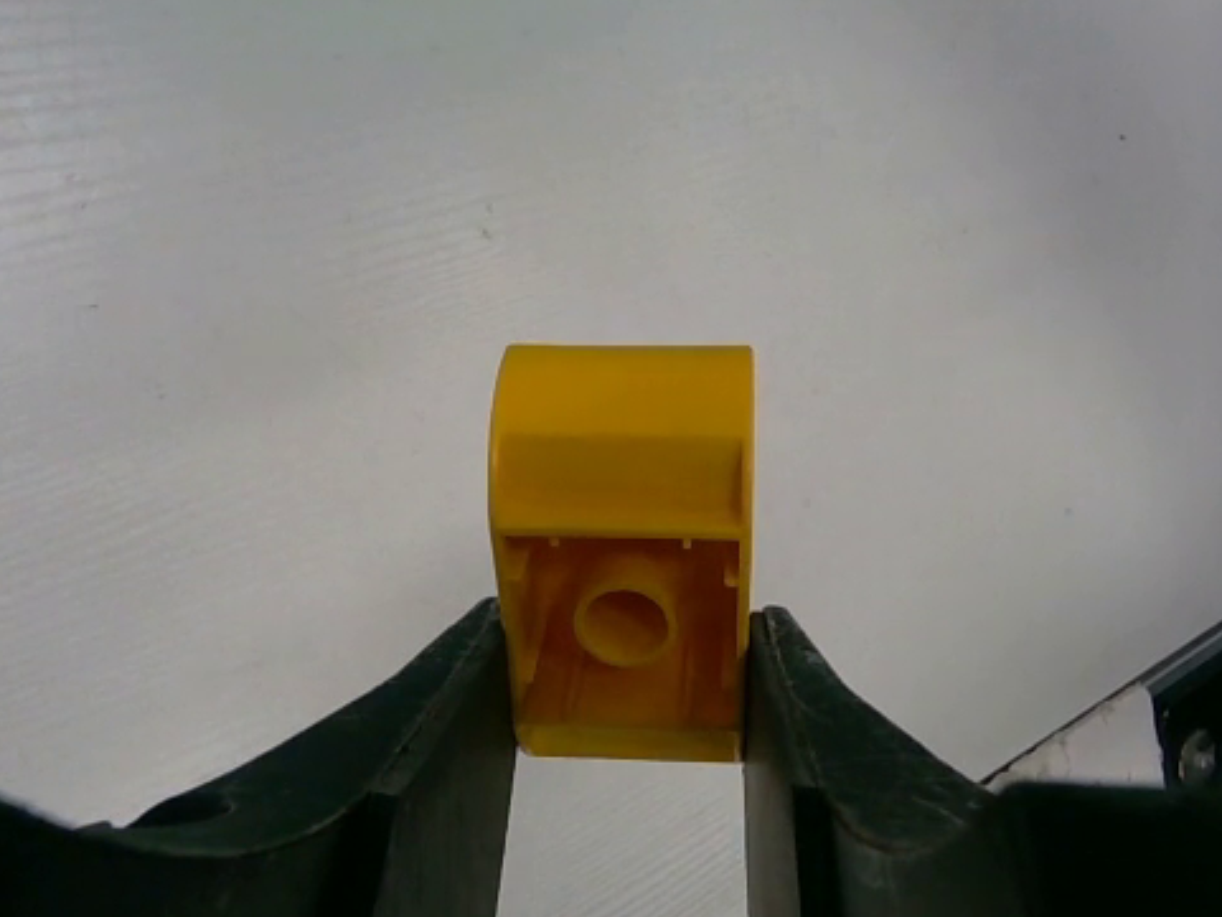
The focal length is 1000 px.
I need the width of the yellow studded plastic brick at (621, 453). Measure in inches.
Approximately 1.2in.
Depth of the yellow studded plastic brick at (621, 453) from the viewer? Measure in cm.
11.7cm, roughly.
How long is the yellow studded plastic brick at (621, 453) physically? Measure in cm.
Maybe 5.5cm.
